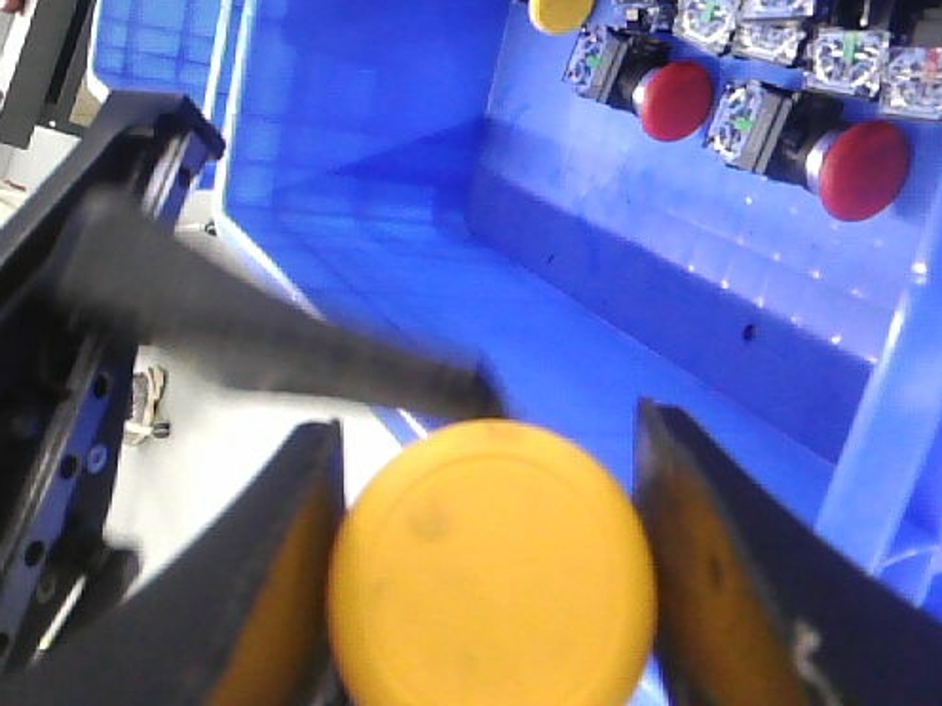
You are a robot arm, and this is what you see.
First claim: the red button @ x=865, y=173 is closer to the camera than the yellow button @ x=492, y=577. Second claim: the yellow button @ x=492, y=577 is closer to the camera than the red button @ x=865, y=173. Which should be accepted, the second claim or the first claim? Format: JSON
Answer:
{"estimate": "the second claim"}
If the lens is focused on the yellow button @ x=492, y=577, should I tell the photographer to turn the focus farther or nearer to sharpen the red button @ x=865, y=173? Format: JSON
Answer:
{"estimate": "farther"}
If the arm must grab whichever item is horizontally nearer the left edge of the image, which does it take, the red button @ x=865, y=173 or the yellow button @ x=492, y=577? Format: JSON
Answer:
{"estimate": "the yellow button"}
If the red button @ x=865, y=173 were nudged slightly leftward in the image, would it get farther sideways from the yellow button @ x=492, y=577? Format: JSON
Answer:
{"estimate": "no"}
